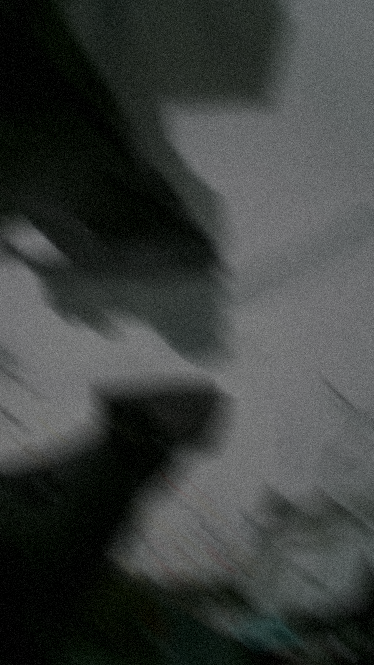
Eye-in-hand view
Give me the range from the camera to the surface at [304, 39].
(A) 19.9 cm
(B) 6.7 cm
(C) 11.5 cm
C
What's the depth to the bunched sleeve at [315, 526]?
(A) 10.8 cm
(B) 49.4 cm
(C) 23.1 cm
C
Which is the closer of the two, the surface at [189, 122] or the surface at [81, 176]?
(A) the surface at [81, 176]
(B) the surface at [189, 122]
A
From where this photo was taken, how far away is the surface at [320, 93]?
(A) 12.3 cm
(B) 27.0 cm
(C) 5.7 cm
A
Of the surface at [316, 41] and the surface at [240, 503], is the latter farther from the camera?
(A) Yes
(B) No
A
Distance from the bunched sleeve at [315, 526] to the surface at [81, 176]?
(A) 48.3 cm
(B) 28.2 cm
B
